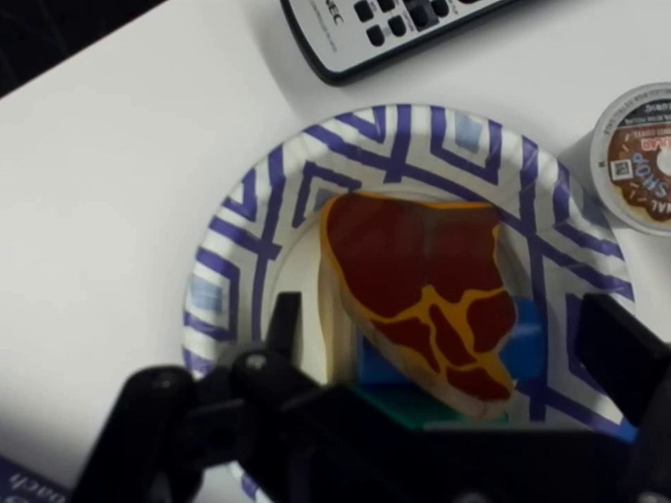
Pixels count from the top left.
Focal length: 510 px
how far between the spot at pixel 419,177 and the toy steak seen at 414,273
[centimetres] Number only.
4.3
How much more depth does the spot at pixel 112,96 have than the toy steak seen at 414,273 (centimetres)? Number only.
3.6
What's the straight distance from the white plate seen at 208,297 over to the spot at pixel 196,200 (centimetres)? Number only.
5.3
